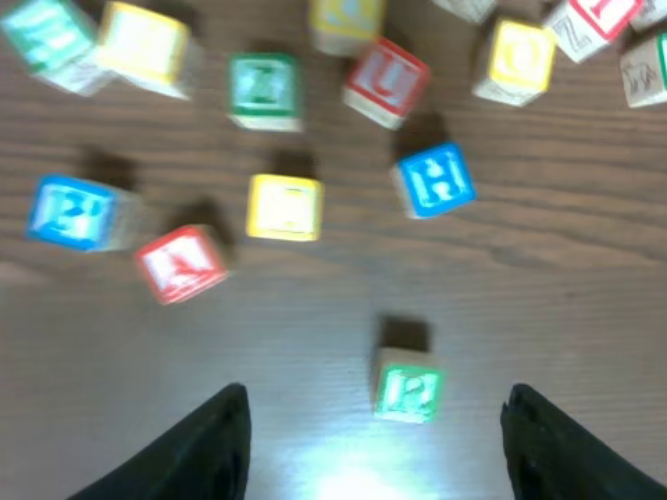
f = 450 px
I want to know how far the yellow block located at <523, 57> is from the cube located at <284, 196>.
Answer: 13.7 centimeters
open gripper how much for the cube located at <284, 196>?
Answer: 3.5 centimeters
